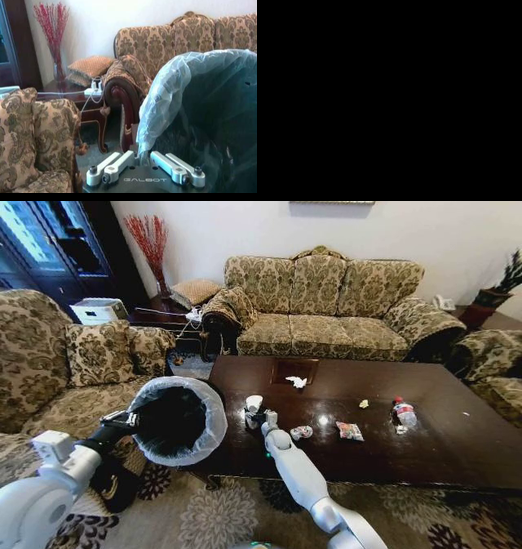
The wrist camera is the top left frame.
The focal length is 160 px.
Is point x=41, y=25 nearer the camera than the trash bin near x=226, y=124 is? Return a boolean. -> False
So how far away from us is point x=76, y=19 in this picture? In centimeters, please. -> 214.2 centimeters.
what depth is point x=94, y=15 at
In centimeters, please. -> 213.7 centimeters.
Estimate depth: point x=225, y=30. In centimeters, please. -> 192.4 centimeters.
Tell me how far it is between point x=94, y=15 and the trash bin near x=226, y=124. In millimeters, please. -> 2160 millimeters.
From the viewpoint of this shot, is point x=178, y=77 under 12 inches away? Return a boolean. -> True
